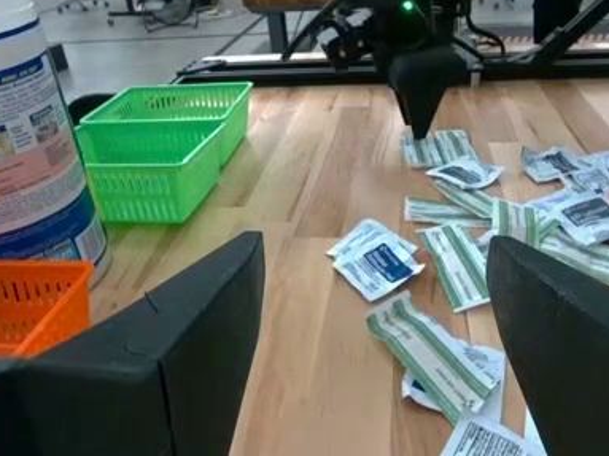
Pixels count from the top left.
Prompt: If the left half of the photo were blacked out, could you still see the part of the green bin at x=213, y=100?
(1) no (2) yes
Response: 1

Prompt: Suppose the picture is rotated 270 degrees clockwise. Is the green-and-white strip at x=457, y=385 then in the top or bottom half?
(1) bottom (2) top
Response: 2

